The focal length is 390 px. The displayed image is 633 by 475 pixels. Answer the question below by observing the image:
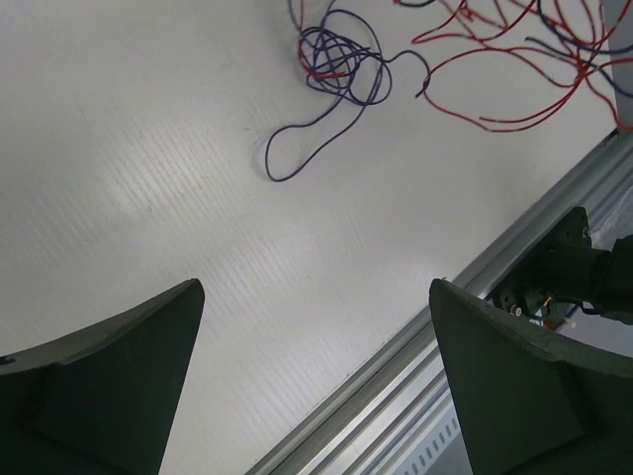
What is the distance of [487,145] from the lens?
400 millimetres

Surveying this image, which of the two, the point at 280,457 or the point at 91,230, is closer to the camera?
the point at 91,230

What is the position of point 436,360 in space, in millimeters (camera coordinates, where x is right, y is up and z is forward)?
(122, -121, 401)

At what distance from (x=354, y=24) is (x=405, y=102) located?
0.249 ft

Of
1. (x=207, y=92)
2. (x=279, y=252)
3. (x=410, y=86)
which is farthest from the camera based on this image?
(x=410, y=86)

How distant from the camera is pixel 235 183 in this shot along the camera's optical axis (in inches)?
10.49

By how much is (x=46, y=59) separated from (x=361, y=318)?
0.280 metres

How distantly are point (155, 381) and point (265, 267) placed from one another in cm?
18.0

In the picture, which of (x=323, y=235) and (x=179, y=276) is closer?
(x=179, y=276)

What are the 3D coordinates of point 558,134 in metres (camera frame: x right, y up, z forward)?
(0.292, 0.134, 0.469)

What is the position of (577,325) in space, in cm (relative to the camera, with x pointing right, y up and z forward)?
(36.1, -11.4, 53.7)

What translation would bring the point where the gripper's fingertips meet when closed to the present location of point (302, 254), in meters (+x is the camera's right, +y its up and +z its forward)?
(-0.011, 0.008, 0.152)

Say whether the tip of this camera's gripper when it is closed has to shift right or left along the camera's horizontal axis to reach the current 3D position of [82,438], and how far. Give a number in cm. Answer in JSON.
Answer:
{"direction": "left", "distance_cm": 4.5}

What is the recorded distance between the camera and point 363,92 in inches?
12.26

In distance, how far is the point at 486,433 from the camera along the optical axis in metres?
0.100

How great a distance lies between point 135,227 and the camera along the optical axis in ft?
0.778

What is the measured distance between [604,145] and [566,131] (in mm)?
111

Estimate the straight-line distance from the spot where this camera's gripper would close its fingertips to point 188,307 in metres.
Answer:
0.046

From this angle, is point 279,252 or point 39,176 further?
point 279,252

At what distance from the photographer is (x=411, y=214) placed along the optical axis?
357 mm

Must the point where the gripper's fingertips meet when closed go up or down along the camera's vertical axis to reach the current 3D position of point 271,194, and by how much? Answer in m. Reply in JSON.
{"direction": "up", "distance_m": 0.053}

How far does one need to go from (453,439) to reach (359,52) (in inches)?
16.23

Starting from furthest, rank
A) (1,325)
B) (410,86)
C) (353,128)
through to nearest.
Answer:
(410,86) → (353,128) → (1,325)

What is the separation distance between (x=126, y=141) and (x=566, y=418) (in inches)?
9.58

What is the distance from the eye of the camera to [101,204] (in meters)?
0.226

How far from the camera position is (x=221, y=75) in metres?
0.252

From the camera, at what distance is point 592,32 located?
1.570ft
